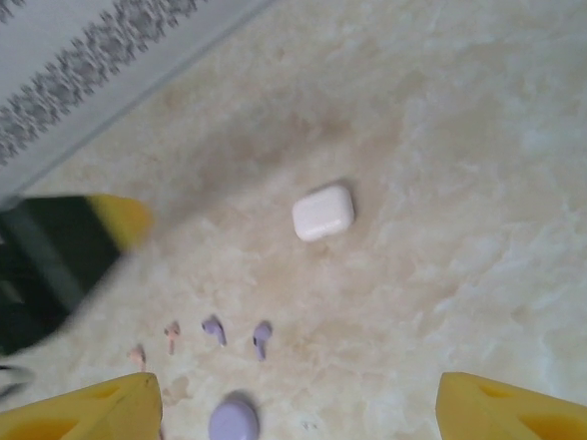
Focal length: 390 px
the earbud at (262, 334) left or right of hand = Left.
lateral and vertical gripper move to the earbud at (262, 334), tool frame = Left by 33 millimetres / down by 168 millimetres.
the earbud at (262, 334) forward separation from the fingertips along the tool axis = 231 millimetres.
